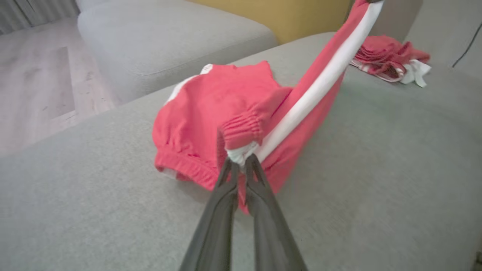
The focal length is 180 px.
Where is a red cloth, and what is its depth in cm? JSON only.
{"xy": [382, 53], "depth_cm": 32.1}
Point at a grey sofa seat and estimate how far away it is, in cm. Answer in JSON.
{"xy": [380, 198], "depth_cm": 19.1}
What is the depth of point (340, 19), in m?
0.736
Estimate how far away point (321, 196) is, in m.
0.191
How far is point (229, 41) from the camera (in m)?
0.588
